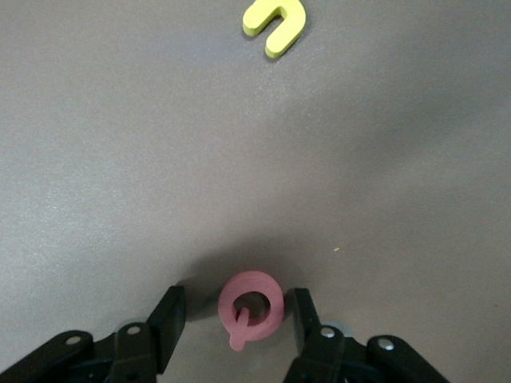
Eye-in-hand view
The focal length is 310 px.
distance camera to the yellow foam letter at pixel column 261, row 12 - 13.3 cm.
